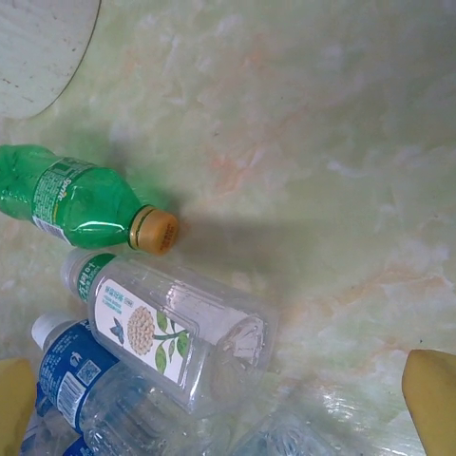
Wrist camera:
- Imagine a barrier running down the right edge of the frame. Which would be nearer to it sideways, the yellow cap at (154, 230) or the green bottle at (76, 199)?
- The yellow cap
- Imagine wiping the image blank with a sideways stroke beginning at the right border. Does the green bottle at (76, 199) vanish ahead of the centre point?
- No
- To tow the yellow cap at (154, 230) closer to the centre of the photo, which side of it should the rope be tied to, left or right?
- Right
